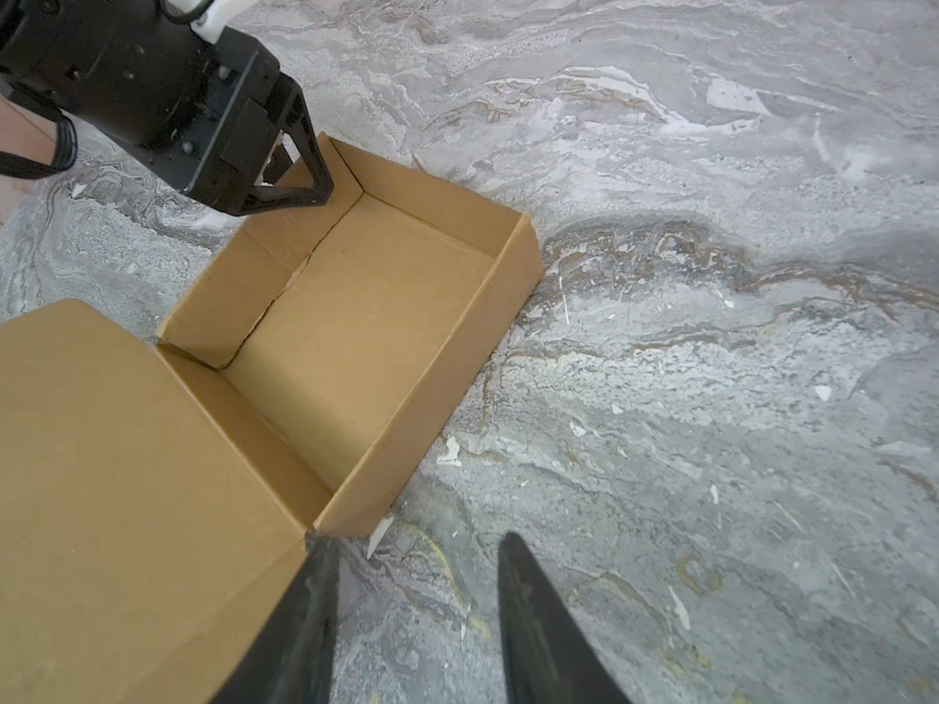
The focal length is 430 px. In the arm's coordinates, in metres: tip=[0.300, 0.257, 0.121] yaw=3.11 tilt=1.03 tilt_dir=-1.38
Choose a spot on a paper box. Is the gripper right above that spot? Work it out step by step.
Paper box: at (376, 323)
Where the gripper would land: (499, 566)
Offset right in the picture ≈ -0.061 m
Offset up in the picture ≈ 0.120 m
Picture right, in the arm's axes = (cos(yaw), sin(yaw)) = (cos(3.11), sin(3.11)) = (-1.000, 0.032)
Picture up, in the arm's axes = (-sin(yaw), cos(yaw)) = (-0.032, -1.000)
Move = offset right × picture right + offset up × picture up = -0.061 × (-1.000, 0.032) + 0.120 × (-0.032, -1.000) = (0.057, -0.122) m
Target = tip + move = (0.300, 0.257) + (0.057, -0.122) = (0.357, 0.135) m
Distance to move = √(0.057² + (-0.122)²) = 0.135 m
Lined up (within 0.02 m)? 0.135 ≥ 0.02, so no
